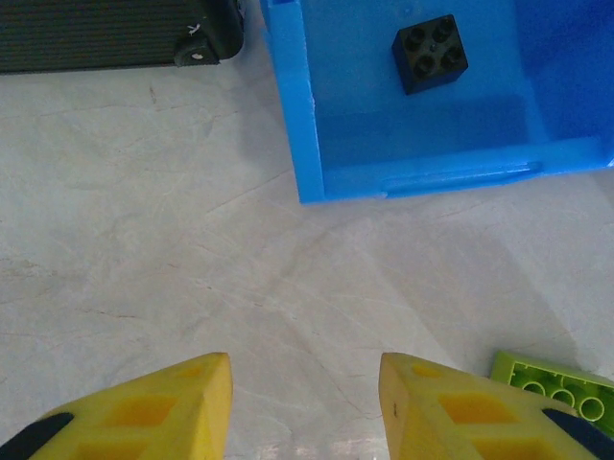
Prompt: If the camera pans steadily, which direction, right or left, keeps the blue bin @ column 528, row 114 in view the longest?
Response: Right

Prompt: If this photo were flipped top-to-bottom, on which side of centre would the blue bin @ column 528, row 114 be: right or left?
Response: Right

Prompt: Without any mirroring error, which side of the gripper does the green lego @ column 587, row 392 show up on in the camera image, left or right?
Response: Right

